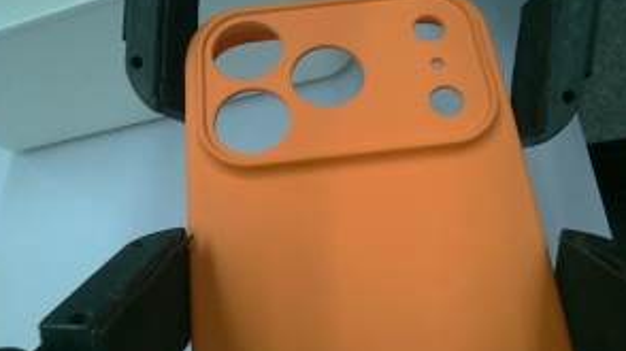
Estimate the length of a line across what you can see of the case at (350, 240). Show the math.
Real span ≈ 6.8 cm
Edges: (193, 246), (542, 234)
Apparent span = √((542 - 193)² + (246 - 234)²) = 349 px
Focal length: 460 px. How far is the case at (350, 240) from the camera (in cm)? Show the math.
Depth = focal length · real span / apparent span = 460 · 6.8 / 349 = 9.0 cm
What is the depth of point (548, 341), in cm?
8.3
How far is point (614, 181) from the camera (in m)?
0.398
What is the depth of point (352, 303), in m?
0.085
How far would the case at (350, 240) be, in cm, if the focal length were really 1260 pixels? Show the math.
Depth = focal length · real span / apparent span = 1260 · 6.8 / 349 = 24.6 cm
